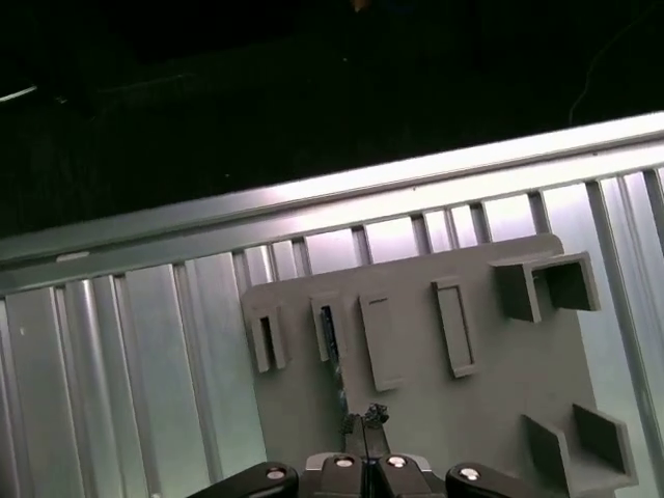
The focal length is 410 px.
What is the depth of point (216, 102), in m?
1.070
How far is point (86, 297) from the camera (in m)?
0.264
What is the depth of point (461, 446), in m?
0.254
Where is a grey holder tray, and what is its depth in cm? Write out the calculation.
Pixel: (462, 339)
Endpoints: (262, 422), (587, 363)
Apparent span = √((587 − 262)² + (422 − 363)²) = 330 px
Physical span ≈ 20.8 cm
Depth = focal length × physical span / apparent span = 410 × 20.8 / 330 = 25.8 cm
